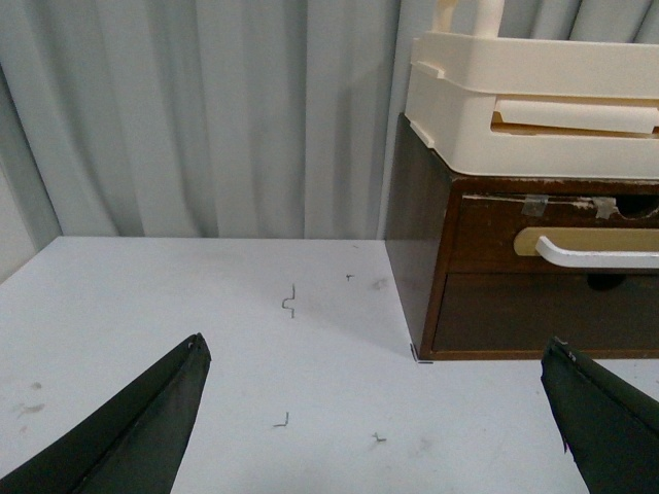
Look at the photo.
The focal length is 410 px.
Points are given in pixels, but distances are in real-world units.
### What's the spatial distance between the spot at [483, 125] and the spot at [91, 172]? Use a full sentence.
In the real scene, the spot at [483, 125] and the spot at [91, 172] are separated by 563 mm, point to point.

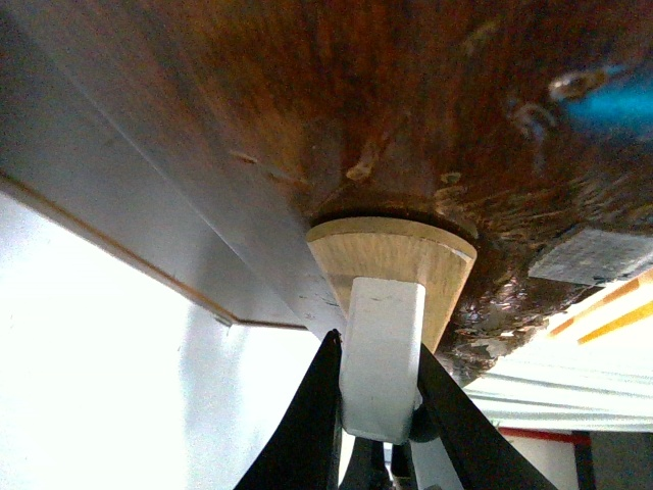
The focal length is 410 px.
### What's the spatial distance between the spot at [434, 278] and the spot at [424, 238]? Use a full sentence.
In the real scene, the spot at [434, 278] and the spot at [424, 238] are separated by 13 mm, point to point.

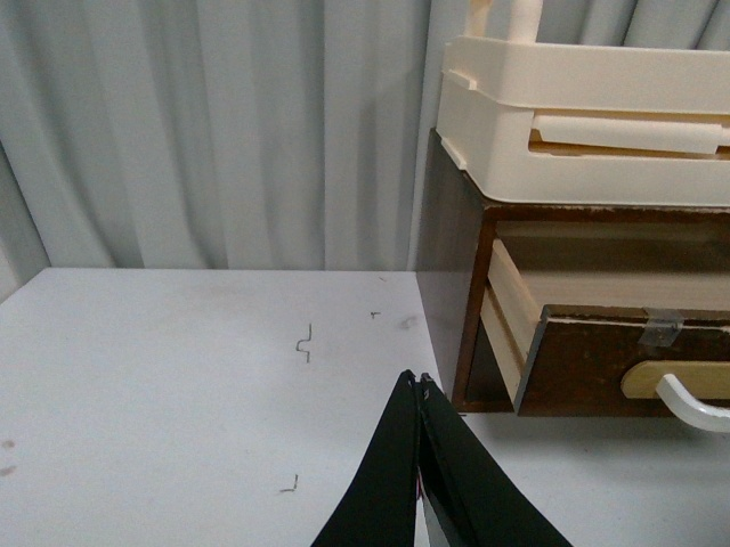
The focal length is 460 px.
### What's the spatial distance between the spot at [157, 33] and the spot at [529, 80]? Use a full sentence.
In the real scene, the spot at [157, 33] and the spot at [529, 80] are separated by 413 mm, point to point.

